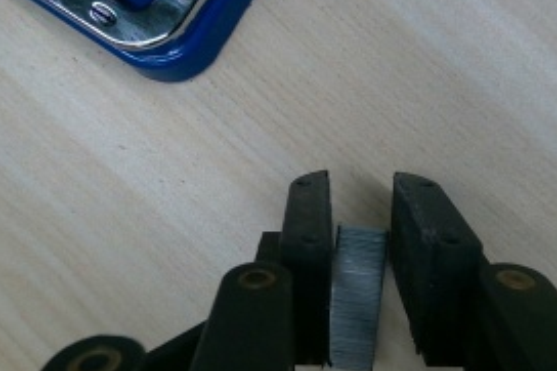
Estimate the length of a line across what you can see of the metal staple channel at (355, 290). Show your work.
Real span ≈ 3.0 cm
Endpoints: (347, 369), (363, 229)
Span in the image = √((363 - 347)² + (369 - 229)²) = 141 px
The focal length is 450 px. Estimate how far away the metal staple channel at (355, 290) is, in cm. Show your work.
Depth = focal length × real span / span in the image = 450 × 3.0 / 141 = 9.6 cm
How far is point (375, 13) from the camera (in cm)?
11.4
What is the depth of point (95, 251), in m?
0.122
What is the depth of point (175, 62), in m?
0.111
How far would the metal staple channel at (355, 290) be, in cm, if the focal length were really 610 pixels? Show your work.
Depth = focal length × real span / span in the image = 610 × 3.0 / 141 = 13.0 cm
